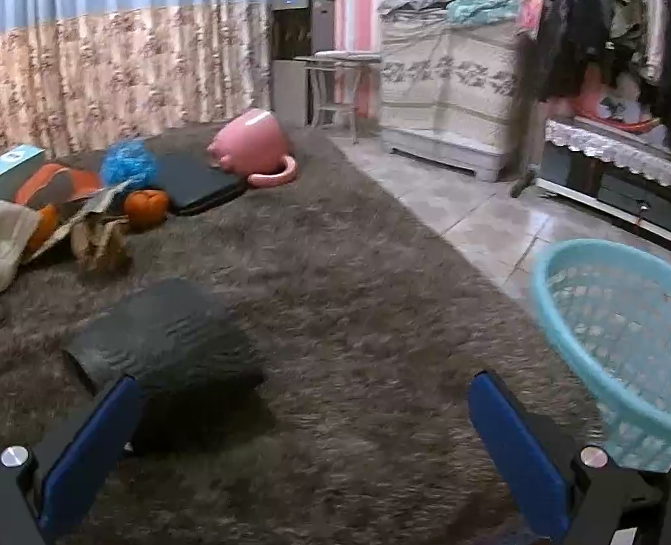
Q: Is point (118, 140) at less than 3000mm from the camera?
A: Yes.
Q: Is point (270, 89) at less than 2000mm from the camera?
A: No.
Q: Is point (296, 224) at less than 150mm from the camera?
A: No.
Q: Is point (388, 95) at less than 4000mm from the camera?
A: Yes.
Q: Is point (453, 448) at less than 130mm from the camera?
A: No.
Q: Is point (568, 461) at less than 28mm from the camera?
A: No.
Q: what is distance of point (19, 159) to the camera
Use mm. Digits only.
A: 380
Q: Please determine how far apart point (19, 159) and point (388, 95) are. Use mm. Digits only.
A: 2012
